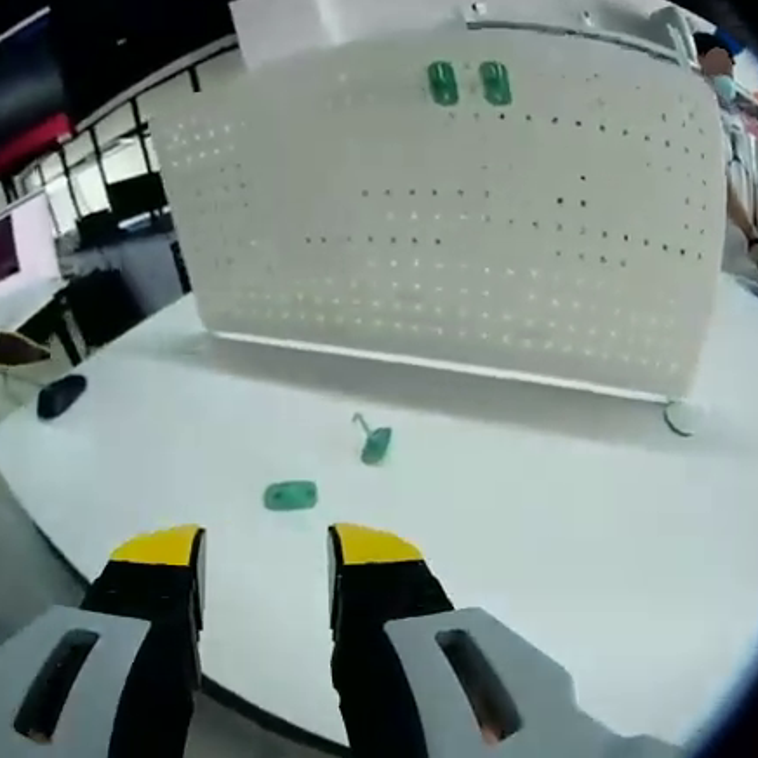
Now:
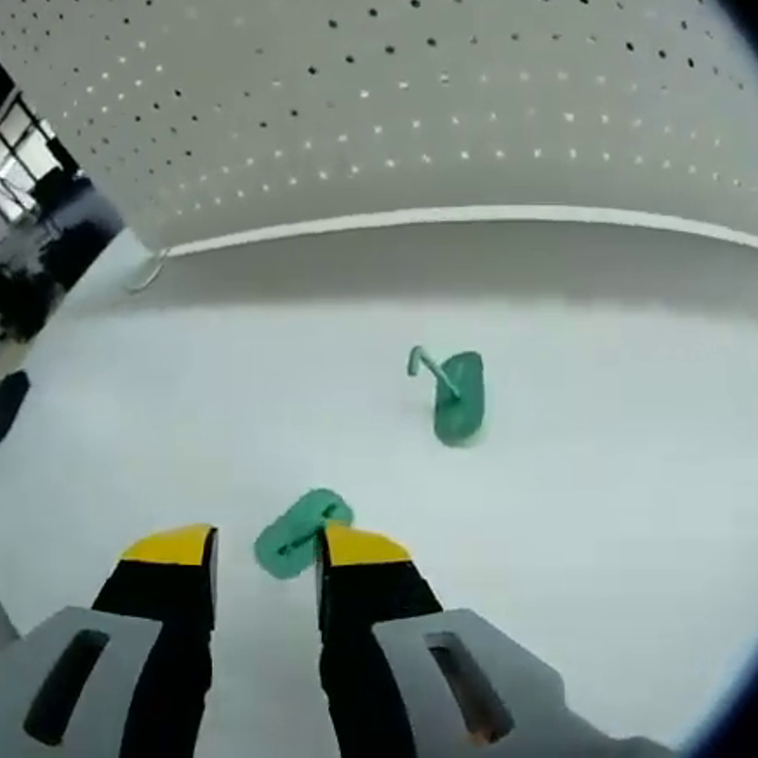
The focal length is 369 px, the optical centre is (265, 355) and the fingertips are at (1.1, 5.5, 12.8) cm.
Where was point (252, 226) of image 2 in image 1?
[281, 337]
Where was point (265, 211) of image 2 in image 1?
[294, 330]
